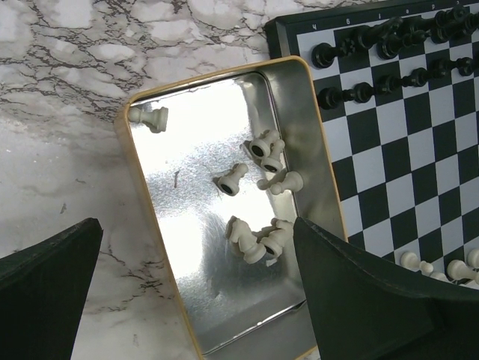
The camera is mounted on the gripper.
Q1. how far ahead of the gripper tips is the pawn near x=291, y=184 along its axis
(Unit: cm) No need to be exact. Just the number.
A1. 7

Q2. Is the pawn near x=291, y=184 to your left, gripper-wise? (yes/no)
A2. no

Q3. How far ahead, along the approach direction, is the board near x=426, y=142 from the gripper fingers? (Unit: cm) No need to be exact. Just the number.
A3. 13

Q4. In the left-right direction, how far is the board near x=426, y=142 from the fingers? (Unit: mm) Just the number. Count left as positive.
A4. -198

